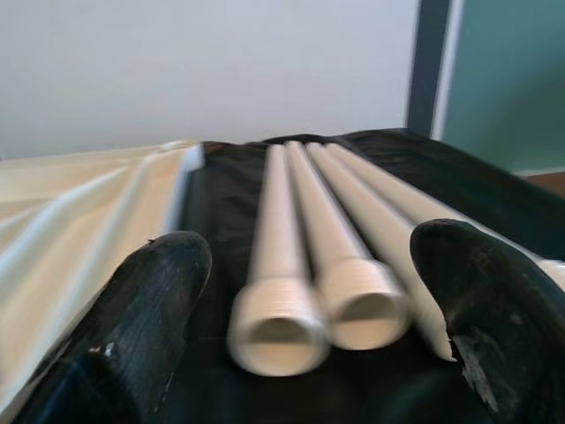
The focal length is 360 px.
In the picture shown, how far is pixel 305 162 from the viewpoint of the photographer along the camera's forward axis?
44.9 centimetres

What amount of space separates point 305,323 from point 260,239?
9.9 cm

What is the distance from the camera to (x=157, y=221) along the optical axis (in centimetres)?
31.6

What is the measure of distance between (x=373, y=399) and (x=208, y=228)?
0.209 meters

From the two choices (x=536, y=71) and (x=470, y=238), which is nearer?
(x=470, y=238)

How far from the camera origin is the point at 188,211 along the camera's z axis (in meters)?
0.360

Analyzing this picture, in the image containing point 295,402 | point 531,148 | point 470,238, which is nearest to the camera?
point 470,238

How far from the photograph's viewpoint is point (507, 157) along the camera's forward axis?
83.4 centimetres

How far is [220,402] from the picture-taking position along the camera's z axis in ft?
0.546

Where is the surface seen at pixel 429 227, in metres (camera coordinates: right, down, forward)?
(0.037, 0.005, 0.090)

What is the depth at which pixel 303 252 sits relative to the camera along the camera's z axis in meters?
0.251

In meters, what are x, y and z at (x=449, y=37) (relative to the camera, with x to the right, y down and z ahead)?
(0.322, -0.330, 0.690)

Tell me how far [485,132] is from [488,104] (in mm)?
62

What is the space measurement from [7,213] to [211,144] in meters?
0.289

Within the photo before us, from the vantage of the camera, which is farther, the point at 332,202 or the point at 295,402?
the point at 332,202

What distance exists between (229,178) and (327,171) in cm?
13.1

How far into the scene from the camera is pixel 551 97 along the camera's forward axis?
804 mm

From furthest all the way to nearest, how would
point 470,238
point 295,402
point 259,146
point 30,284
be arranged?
point 259,146, point 30,284, point 295,402, point 470,238

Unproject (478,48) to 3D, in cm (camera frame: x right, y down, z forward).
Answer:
(40.1, -32.8, 73.2)

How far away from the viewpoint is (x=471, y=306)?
7.4cm

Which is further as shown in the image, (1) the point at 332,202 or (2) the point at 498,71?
(2) the point at 498,71

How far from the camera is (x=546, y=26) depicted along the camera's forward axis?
749 millimetres
